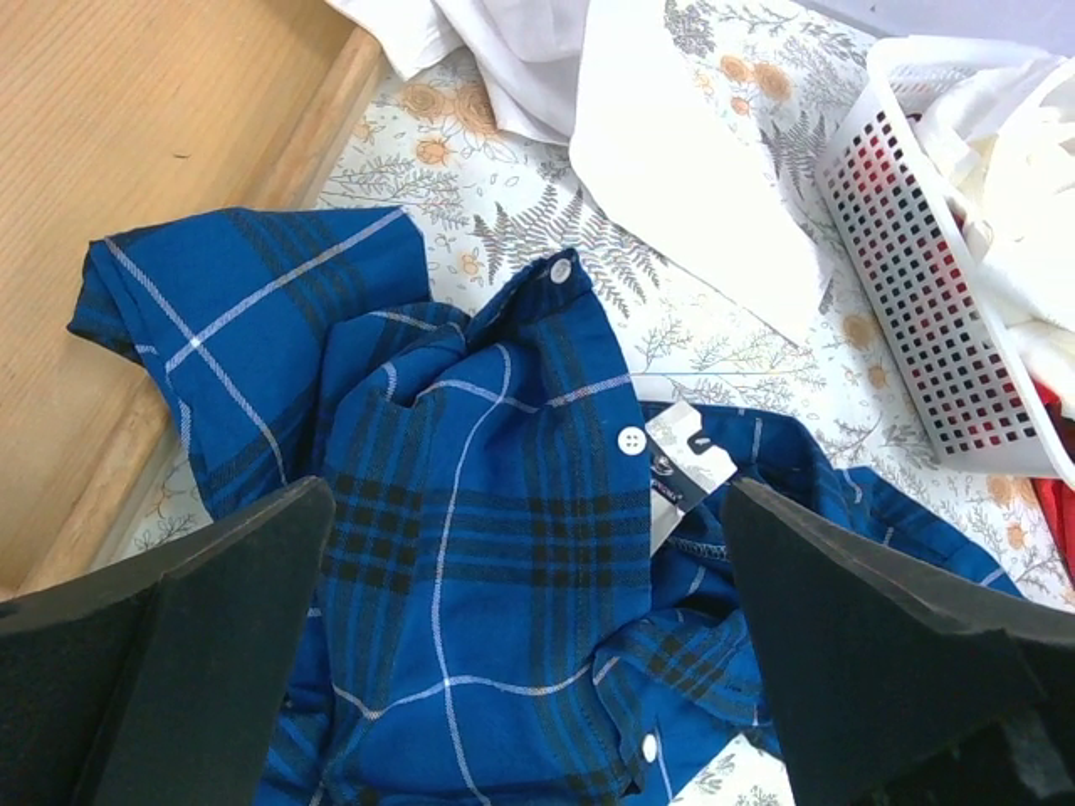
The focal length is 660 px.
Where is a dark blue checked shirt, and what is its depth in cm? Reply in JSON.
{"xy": [501, 650], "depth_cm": 27.5}
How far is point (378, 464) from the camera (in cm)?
24.3
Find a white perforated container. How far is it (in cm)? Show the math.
Position in the image: (983, 415)
Edges: (921, 38), (958, 468)
Size in pixels = √((958 - 921)² + (468 - 38)²) = 432 px
Actual size ≈ 32.2 cm
Distance from the camera = focal length · actual size / size in pixels = 660 · 32.2 / 432 = 49.2 cm
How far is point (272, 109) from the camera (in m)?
0.381
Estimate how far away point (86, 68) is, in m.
0.347
